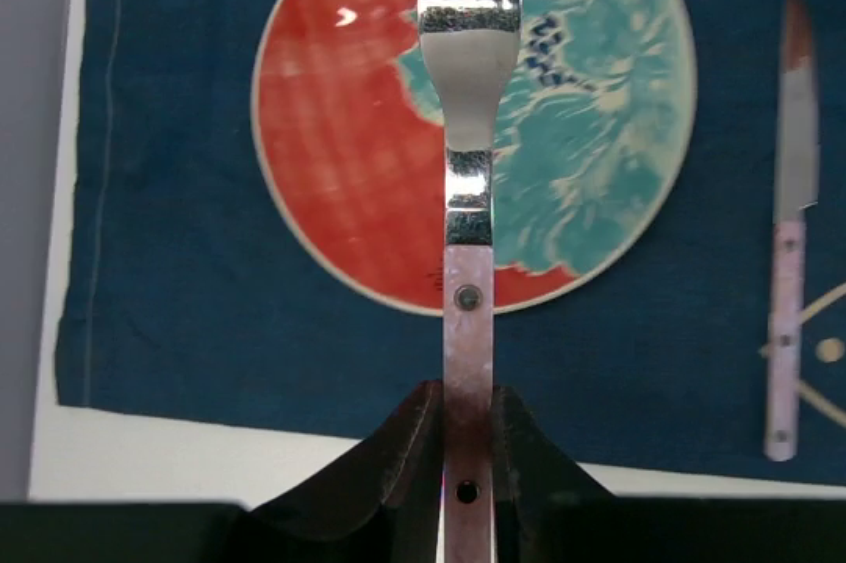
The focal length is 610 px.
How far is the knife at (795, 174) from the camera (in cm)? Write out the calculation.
True size ~ 21.8 cm
Endpoints: (778, 460), (806, 14)
Size in the image = sqrt((806 - 778)**2 + (460 - 14)**2) = 447 px
Depth = focal length * true size / size in the image = 610 * 21.8 / 447 = 29.7 cm
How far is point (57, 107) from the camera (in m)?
0.353
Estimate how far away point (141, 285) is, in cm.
34.1
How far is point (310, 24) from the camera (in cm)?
31.1
